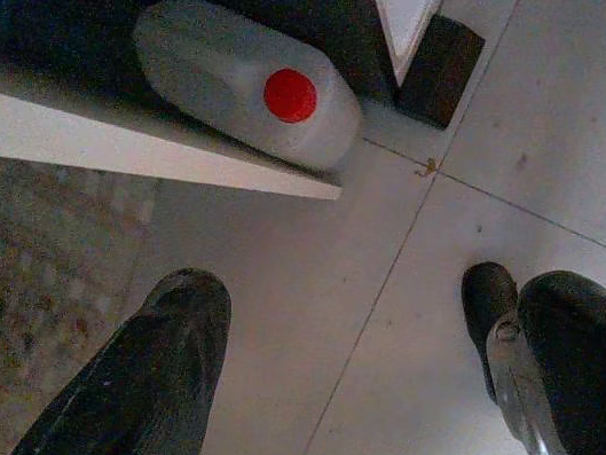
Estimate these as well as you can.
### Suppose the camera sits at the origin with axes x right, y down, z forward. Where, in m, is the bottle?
(-0.073, -0.151, 0.378)

